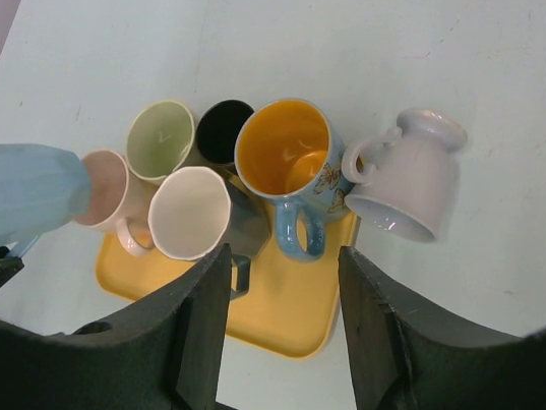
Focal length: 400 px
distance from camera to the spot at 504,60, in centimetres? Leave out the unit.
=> 37.8
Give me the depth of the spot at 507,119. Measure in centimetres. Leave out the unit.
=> 36.3
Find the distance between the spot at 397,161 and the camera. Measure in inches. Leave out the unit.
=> 12.5
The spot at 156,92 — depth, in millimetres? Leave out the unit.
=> 550
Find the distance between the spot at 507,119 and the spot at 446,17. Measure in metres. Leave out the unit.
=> 0.132
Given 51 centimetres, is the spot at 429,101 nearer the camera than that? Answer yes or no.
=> yes
